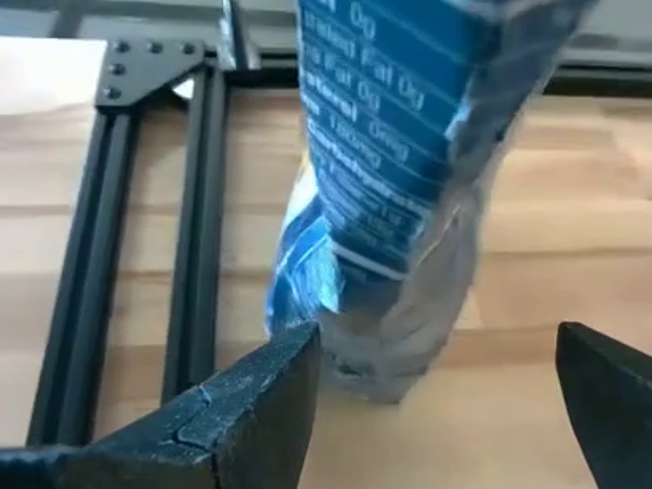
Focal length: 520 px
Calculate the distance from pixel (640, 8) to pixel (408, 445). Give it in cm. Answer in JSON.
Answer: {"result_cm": 219.3}
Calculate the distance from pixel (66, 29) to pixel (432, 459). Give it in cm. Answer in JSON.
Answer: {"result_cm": 172.2}
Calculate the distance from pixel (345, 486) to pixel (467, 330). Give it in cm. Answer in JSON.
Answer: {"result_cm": 10.5}
